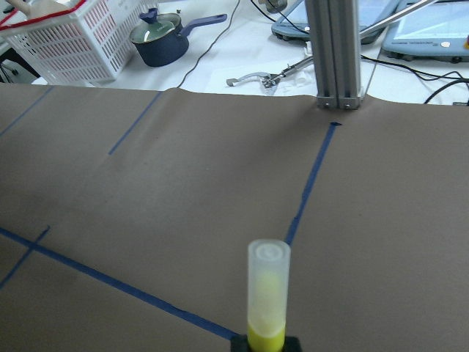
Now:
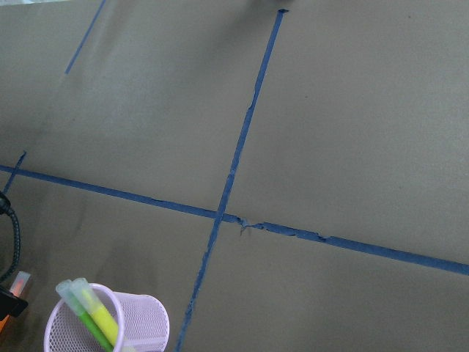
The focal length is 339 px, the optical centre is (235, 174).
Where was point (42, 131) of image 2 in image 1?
[72, 208]
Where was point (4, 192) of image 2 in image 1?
[15, 268]
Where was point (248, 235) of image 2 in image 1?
out of view
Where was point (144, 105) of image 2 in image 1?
[181, 197]
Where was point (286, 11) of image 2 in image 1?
[339, 124]
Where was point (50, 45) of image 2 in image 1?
[100, 126]
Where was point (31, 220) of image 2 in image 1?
[35, 306]
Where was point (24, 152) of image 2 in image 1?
[48, 227]
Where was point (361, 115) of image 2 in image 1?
[425, 246]
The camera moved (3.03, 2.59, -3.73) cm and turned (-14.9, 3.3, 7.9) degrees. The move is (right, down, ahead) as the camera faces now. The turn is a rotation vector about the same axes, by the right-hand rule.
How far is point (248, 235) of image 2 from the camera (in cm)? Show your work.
Same point in image 1: out of view, so can't triangulate
Depth by eye: about 40.9 cm
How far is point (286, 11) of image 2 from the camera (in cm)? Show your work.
Same point in image 1: (339, 124)
Lens distortion: small
With the camera's turn undone = (339, 124) rotated by (14.9, -3.3, -7.9) degrees = (311, 16)
Shift in x = 311 - 286 = 25 px
Pixels from centre = 311 - 235 = 76 px
Depth = (focal length * move right - pixels from centre * move ahead) / shift = (339 * 3.03 - 76 * (-3.73)) / 25 = (1027.17 - (-283.48)) / 25 = 1310.65 / 25 = 52.4 cm
